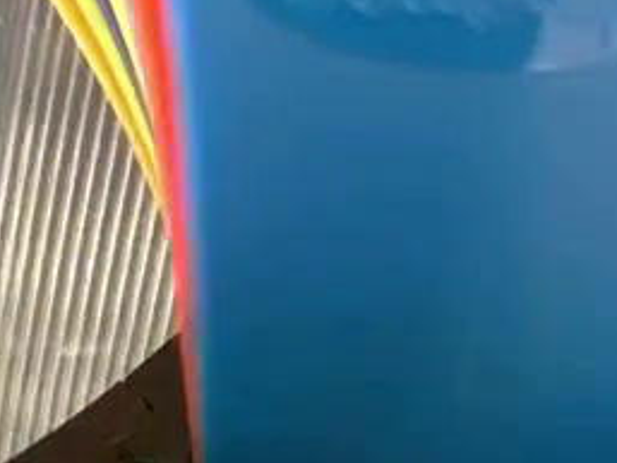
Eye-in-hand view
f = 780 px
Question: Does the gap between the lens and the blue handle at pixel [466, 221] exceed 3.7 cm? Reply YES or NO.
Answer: YES.

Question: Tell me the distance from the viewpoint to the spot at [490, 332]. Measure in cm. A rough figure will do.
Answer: Roughly 6 cm.

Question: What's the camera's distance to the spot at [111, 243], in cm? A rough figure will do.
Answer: Roughly 15 cm.

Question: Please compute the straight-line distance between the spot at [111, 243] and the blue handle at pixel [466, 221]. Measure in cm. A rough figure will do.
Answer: Roughly 11 cm.

